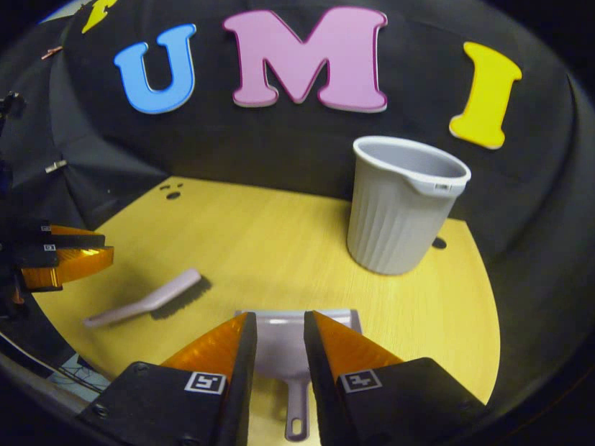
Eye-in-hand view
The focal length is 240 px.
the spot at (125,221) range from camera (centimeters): 59.3
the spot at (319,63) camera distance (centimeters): 35.6
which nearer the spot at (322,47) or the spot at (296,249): spot at (322,47)
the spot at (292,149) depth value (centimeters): 56.7
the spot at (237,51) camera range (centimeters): 36.0
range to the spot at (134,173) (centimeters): 68.8
